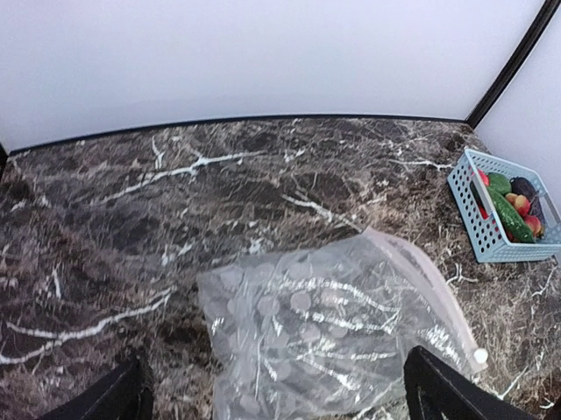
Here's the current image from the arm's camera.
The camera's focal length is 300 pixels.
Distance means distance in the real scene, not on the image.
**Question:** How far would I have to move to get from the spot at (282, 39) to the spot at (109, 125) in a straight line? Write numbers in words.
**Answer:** thirty-three centimetres

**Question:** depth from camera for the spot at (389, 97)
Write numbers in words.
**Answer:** sixty-one centimetres

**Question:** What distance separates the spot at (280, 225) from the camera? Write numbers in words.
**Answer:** forty-one centimetres

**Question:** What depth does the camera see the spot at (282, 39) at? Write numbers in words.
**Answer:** forty-three centimetres

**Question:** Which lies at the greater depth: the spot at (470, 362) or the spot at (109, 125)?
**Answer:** the spot at (109, 125)

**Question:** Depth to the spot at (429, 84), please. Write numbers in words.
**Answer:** sixty centimetres

